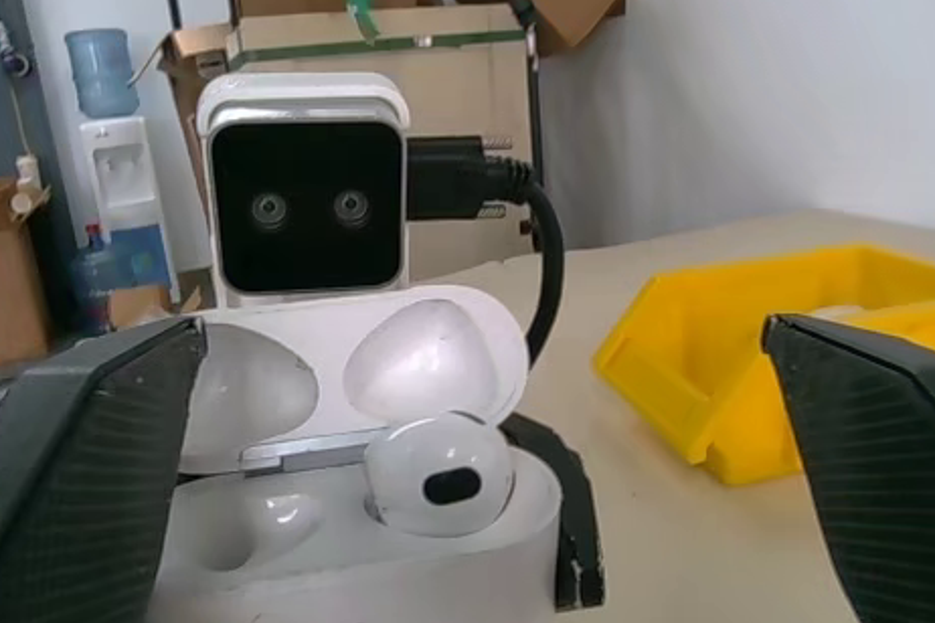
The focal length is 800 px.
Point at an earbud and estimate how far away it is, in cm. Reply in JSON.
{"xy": [440, 472], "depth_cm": 10.7}
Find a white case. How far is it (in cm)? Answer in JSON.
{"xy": [300, 613], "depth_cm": 9.6}
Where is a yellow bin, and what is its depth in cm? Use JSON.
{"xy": [654, 344], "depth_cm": 45.0}
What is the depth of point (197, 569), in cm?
9.9
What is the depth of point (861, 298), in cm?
47.4
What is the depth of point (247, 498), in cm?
11.9
